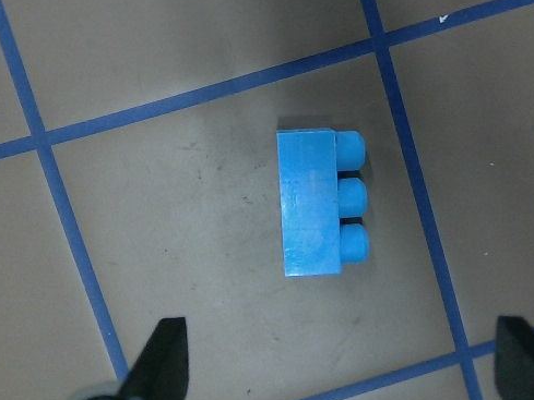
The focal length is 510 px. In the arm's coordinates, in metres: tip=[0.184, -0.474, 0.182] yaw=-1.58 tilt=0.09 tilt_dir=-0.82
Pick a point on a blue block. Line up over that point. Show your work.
Blue block: pixel (318, 200)
Where the gripper would land: (310, 220)
Offset right in the picture ~ 0.006 m
Offset up in the picture ~ 0.013 m
Picture right, in the arm's axes = (cos(yaw), sin(yaw)) = (cos(-1.58), sin(-1.58)) = (-0.009, -1.000)
Picture up, in the arm's axes = (-sin(yaw), cos(yaw)) = (1.000, -0.009)
Move = offset right * picture right + offset up * picture up = 0.006 * (-0.009, -1.000) + 0.013 * (1.000, -0.009) = (0.013, -0.006) m
Goal = tip + move = (0.184, -0.474) + (0.013, -0.006) = (0.197, -0.480) m
Distance to move = sqrt(0.013**2 + (-0.006)**2) = 0.014 m
Lined up before moving (within 0.02 m)? 0.014 < 0.02, so yes
